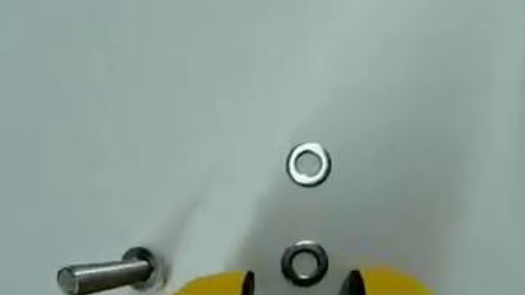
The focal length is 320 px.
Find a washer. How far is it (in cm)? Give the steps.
Position in the image: (304, 263)
Edges: (280, 263), (329, 263)
Size in pixels = 329 − 280 = 49 px
Real size ≈ 2.0 cm
Distance from the camera = focal length × real size / size in pixels = 320 × 2.0 / 49 = 13.1 cm
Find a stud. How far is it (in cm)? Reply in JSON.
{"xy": [105, 276], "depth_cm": 8.7}
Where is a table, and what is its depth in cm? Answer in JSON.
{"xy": [174, 20], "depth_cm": 16.5}
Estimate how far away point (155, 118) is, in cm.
14.6
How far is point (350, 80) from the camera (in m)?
0.154
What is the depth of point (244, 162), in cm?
14.0
